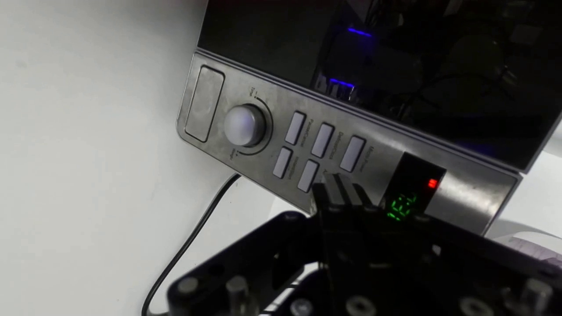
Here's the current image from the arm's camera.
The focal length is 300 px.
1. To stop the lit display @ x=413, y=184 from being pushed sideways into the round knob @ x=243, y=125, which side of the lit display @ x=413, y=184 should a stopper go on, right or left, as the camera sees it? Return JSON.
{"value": "left"}
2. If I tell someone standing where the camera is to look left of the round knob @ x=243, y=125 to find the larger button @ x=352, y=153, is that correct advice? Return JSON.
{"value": "no"}
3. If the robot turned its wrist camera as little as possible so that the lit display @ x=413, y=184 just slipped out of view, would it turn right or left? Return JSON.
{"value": "left"}
